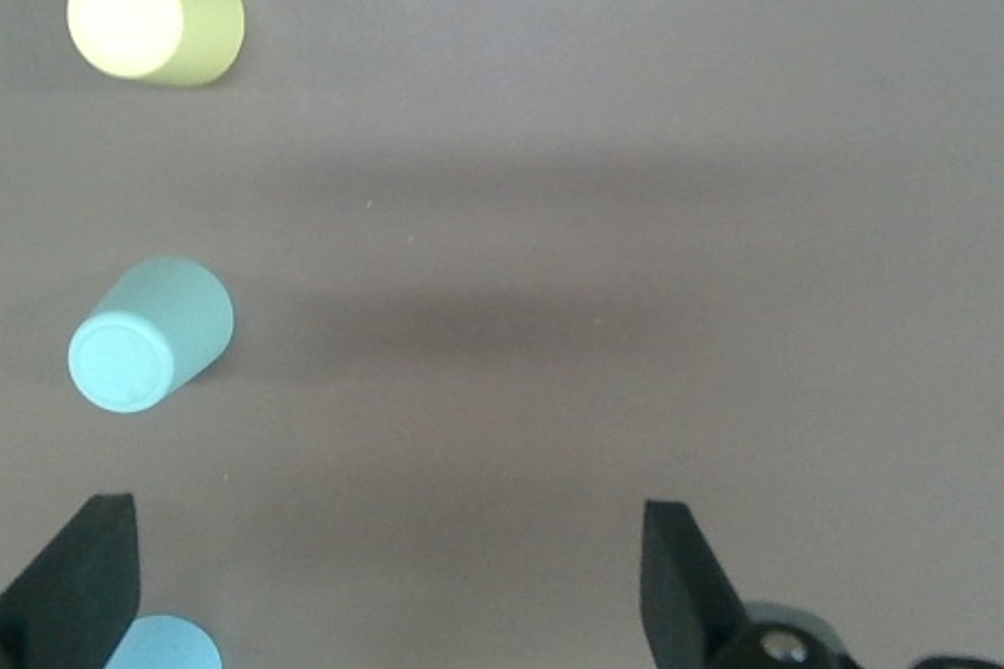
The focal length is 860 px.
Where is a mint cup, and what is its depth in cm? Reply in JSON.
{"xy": [162, 324], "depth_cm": 45.0}
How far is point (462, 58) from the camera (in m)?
0.492
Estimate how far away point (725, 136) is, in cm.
49.9
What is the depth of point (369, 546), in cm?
55.4
